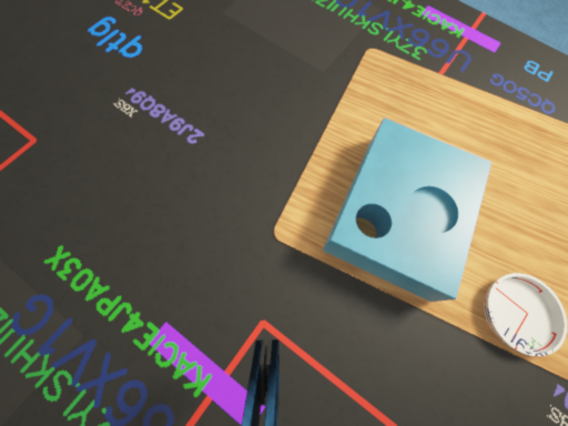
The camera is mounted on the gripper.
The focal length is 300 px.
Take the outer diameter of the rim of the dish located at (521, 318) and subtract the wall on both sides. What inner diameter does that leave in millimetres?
51

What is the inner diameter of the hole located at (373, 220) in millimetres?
25

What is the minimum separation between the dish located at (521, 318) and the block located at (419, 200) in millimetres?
32

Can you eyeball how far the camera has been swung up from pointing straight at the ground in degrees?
20

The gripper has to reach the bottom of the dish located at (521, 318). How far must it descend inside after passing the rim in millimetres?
7

